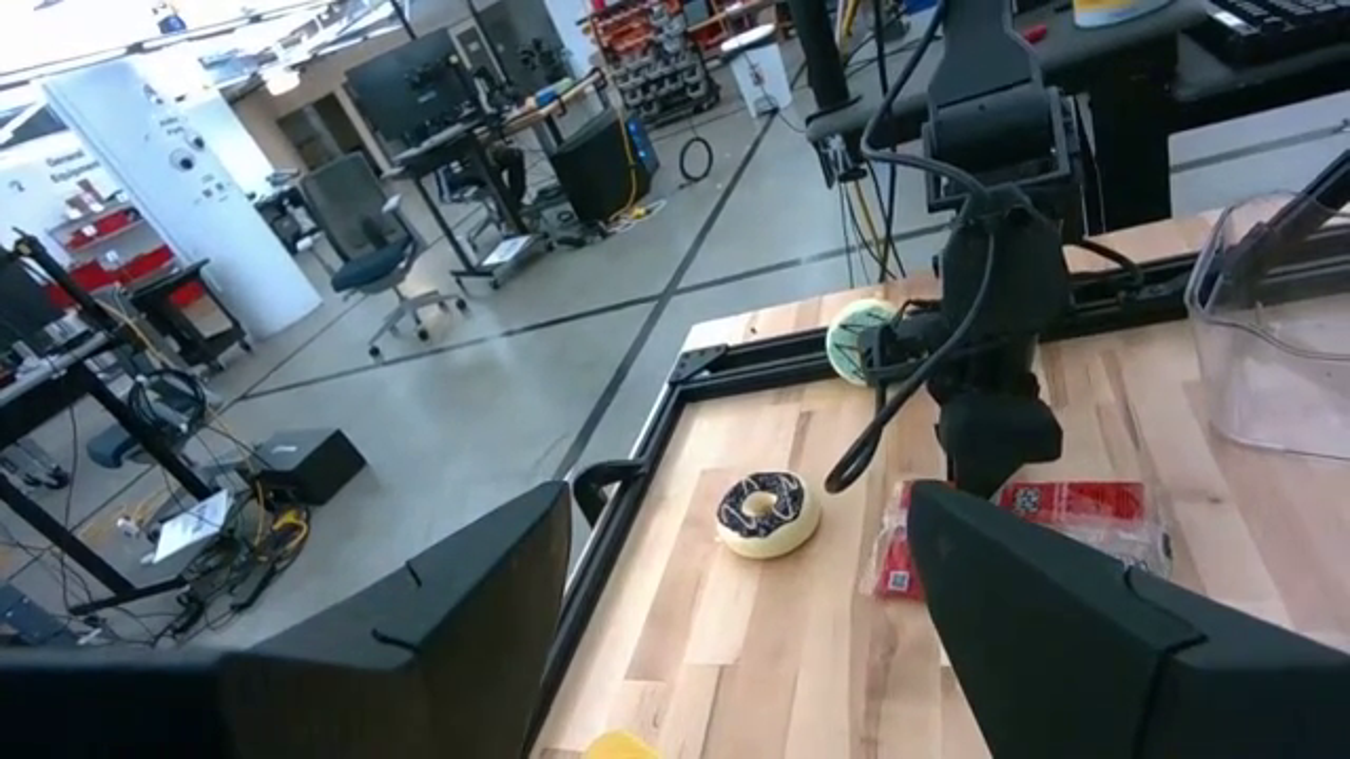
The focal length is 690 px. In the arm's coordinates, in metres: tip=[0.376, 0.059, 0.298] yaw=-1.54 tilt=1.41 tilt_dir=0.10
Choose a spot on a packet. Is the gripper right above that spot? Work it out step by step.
Packet: pixel (1074, 500)
Going straight down, the gripper lands: below the image
Offset right in the image: about 0.143 m
Offset up in the image: about 0.263 m
Image right, in the arm's axes = (cos(yaw), sin(yaw)) = (cos(-1.54), sin(-1.54)) = (0.031, -1.000)
Image up, in the arm's axes = (-sin(yaw), cos(yaw)) = (1.000, 0.031)
Move = offset right * image right + offset up * image up = 0.143 * (0.031, -1.000) + 0.263 * (1.000, 0.031) = (0.267, -0.135) m
Target = tip + move = (0.376, 0.059) + (0.267, -0.135) = (0.643, -0.076) m
Length of the move = sqrt(0.267^2 + (-0.135)^2) = 0.299 m
Lined up (within 0.02 m)? 0.299 >= 0.02, so no
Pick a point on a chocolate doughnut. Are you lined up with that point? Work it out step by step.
Chocolate doughnut: pixel (760, 513)
Going straight down, the gripper lands: below the image
Offset right in the image: about -0.064 m
Offset up in the image: about 0.337 m
Image right, in the arm's axes = (cos(yaw), sin(yaw)) = (cos(-1.54), sin(-1.54)) = (0.031, -1.000)
Image up, in the arm's axes = (-sin(yaw), cos(yaw)) = (1.000, 0.031)
Move = offset right * image right + offset up * image up = -0.064 * (0.031, -1.000) + 0.337 * (1.000, 0.031) = (0.335, 0.074) m
Target = tip + move = (0.376, 0.059) + (0.335, 0.074) = (0.711, 0.133) m
Length of the move = sqrt(0.335^2 + 0.074^2) = 0.343 m
Lined up (within 0.02 m)? 0.343 >= 0.02, so no
